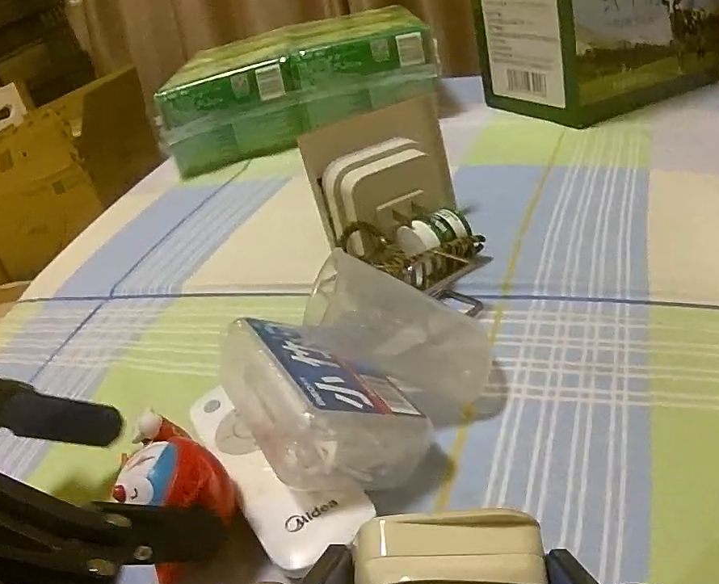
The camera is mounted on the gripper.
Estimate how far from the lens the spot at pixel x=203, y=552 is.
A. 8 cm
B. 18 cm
B
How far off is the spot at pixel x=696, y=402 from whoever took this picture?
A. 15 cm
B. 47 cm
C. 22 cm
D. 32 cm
C
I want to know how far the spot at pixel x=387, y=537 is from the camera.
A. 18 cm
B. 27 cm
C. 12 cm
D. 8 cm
C
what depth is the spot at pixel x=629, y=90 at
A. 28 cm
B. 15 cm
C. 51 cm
C
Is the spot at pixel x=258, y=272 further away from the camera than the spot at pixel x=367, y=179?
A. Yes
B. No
A
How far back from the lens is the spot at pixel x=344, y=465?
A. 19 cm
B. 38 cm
A
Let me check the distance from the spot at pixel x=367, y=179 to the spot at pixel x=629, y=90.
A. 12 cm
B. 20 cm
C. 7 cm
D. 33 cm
D
